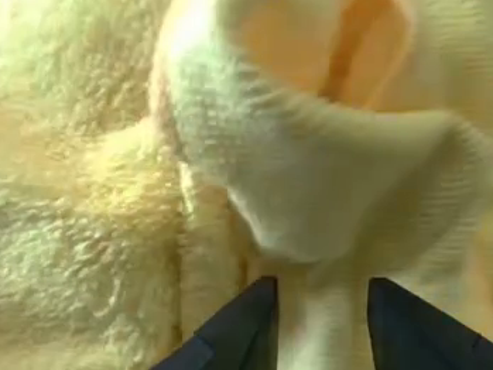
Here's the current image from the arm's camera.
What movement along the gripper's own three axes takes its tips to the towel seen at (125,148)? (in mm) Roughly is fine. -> 49 mm left, 34 mm up, 13 mm forward.
